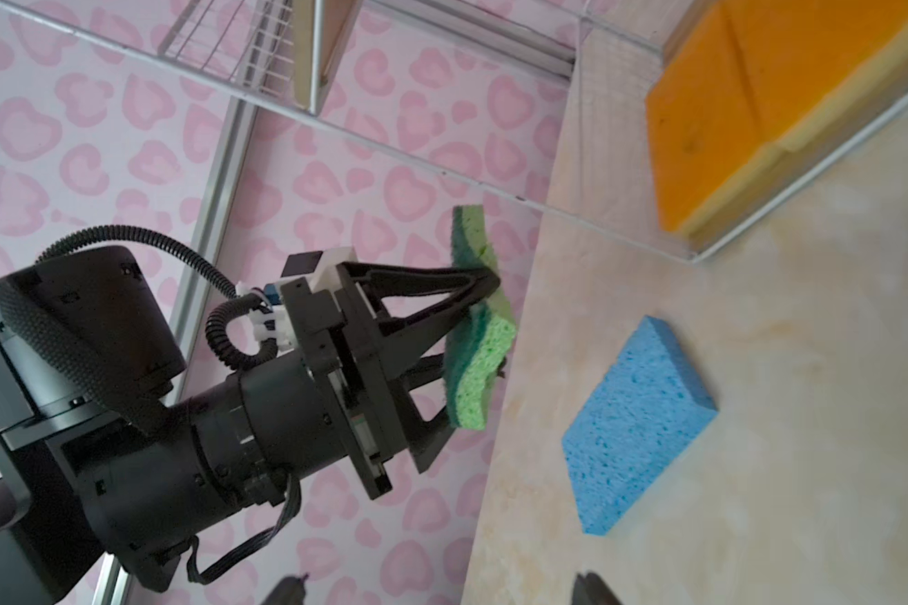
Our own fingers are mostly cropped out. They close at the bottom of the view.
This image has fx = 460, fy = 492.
[request] Which side would I find the green sponge @ (477, 347) on relative to my fingers, left or right?
[reply] Right
[request] Along the hand's own axes, what displacement gets it to the orange sponge @ (712, 152) (cm)?
[reply] Right by 15.0 cm / up by 5.9 cm / forward by 19.8 cm
[request] whats the distance gripper tips -> the blue sponge @ (648, 411)
Answer in cm.
[reply] Approx. 22.1 cm
[request] After a 32 cm push forward along its pointing axis, is the end effector still shy of the green sponge @ (477, 347)?
[reply] No
